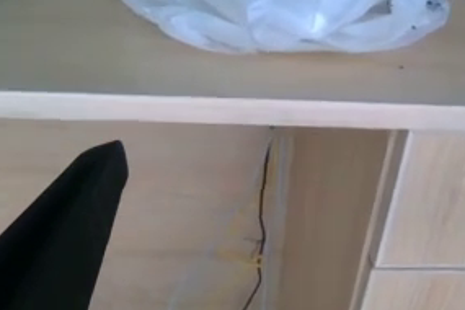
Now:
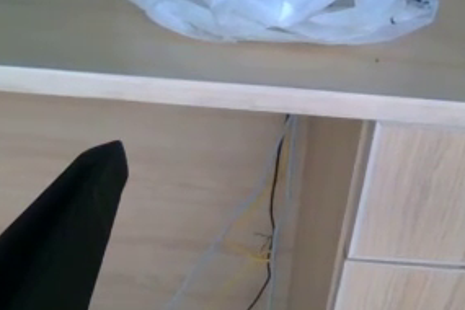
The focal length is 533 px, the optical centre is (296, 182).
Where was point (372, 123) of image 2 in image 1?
[403, 132]
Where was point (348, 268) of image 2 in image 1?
[375, 277]
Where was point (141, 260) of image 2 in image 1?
[128, 272]
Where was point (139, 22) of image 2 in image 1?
[149, 36]
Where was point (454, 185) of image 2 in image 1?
out of view
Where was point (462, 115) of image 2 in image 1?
out of view
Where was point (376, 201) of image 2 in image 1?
[405, 209]
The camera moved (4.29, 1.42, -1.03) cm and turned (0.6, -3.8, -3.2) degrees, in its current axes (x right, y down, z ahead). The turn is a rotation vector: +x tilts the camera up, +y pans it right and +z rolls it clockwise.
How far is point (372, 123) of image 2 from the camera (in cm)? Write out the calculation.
In image 1: (403, 132)
Lens distortion: small
Without the rotation = (403, 132) rotated by (-0.6, 3.8, 3.2) degrees = (443, 144)
Parallax in x = 443 - 372 = 71 px
Pixels from centre = 443 - 296 = 147 px
Depth = (focal length × move right - pixels from centre × move ahead) / parallax = (533 × 4.29 - 147 × (-1.03)) / 71 = (2286.57 - (-151.41)) / 71 = 2437.98 / 71 = 34.3 cm
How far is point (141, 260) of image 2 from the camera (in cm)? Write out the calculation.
In image 1: (128, 272)
Lens distortion: small
Without the rotation = (128, 272) rotated by (-0.6, 3.8, 3.2) degrees = (161, 268)
Parallax in x = 161 - 141 = 20 px
Pixels from centre = 161 - 296 = -135 px
Depth = (focal length × move right - pixels from centre × move ahead) / parallax = (533 × 4.29 - (-135) × (-1.03)) / 20 = (2286.57 - 139.05) / 20 = 2147.52 / 20 = 107.4 cm
